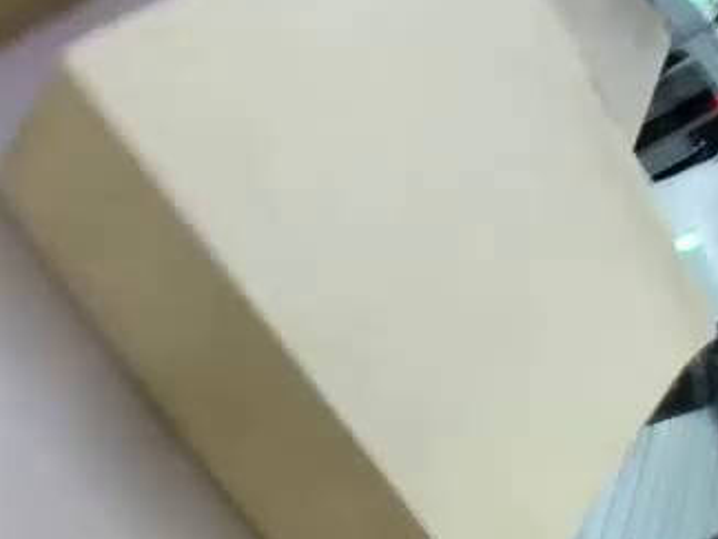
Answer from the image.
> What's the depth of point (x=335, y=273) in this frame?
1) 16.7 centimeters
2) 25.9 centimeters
2
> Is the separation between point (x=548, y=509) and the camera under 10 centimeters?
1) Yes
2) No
2
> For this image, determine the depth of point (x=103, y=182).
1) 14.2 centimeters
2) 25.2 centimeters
2
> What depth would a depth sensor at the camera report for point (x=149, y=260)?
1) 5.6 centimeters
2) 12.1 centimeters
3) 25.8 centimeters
3
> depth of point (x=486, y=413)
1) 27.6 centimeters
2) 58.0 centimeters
1
